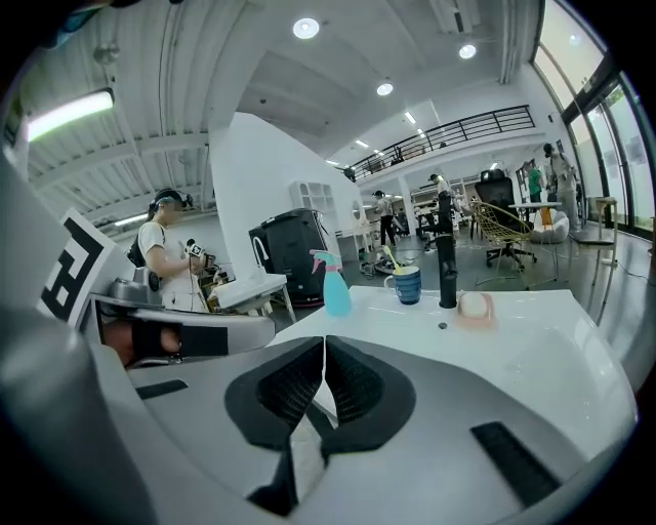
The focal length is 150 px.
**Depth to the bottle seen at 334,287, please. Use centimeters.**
About 43.5 centimeters from the camera.

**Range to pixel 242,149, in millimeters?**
Its depth is about 2185 millimeters.

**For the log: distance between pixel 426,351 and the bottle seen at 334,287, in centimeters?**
They're about 27.5 centimeters apart.

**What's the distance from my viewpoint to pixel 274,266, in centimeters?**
It's about 173.0 centimeters away.

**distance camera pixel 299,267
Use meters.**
Its depth is about 1.550 meters.

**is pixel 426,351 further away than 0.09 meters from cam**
Yes

